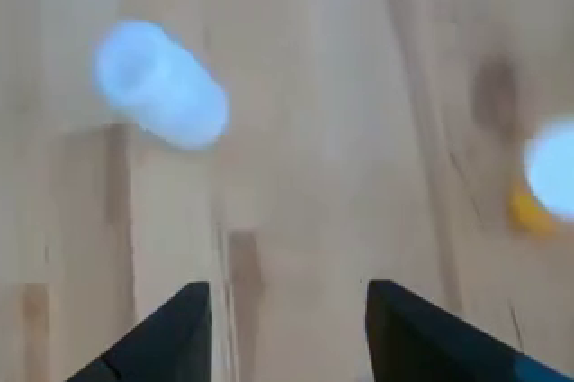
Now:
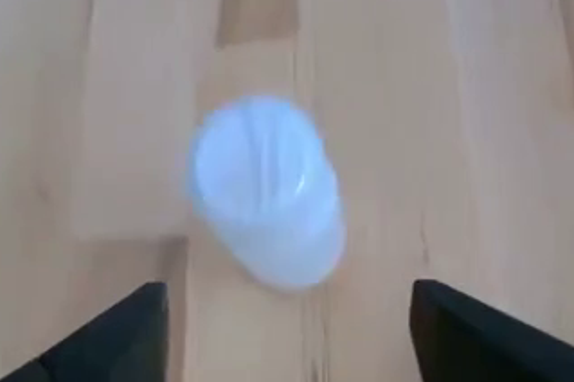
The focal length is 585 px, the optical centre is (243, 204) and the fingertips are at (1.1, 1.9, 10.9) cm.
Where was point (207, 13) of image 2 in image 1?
out of view
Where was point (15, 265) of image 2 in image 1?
[12, 158]
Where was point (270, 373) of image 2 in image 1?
[186, 206]
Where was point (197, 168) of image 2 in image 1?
[104, 70]
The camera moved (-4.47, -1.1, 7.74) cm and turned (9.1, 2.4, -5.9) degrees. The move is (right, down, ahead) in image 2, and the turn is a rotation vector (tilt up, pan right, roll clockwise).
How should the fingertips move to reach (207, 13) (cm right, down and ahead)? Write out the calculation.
In image 1: out of view, so can't triangulate
Depth by eye ≈ 21.4 cm
Right of the camera = (x - centre x) × depth / focal length = (207 - 243) × 21.4 / 585 = -1.3 cm
Down from the camera = (y - centre y) × depth / focal length = (13 - 204) × 21.4 / 585 = -7.0 cm
From the fingertips = (right, down, depth) - fingertips = (-1.3, -7.0, 21.4) - (1.1, 1.9, 10.9) = (-2.4, -8.9, 10.5) cm
Is that point where the fingertips would close? no
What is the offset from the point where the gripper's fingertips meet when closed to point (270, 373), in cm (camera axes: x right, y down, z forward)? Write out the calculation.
In image 1: (186, 206)
Lens distortion: small
Corrected for the turn = (186, 206) rotated by (-9.1, -2.4, 5.9) degrees = (156, 293)
Shift in x = 156 - 270 = -114 px
Pixels from centre = 156 - 243 = -87 px
Depth = (focal length × move right - pixels from centre × move ahead) / shift = (585 × (-4.47) - (-87) × 7.74) / (-114) = (-2614.95 - (-673.38)) / (-114) = -1941.57 / (-114) = 17.0 cm
Right of the camera = (x - centre x) × depth / focal length = (270 - 243) × 17.0 / 585 = 0.8 cm
Down from the camera = (y - centre y) × depth / focal length = (373 - 204) × 17.0 / 585 = 4.9 cm
From the fingertips = (right, down, depth) - fingertips = (0.8, 4.9, 17.0) - (1.1, 1.9, 10.9) = (-0.3, 3.0, 6.1) cm
Is that point where the fingertips would close? no
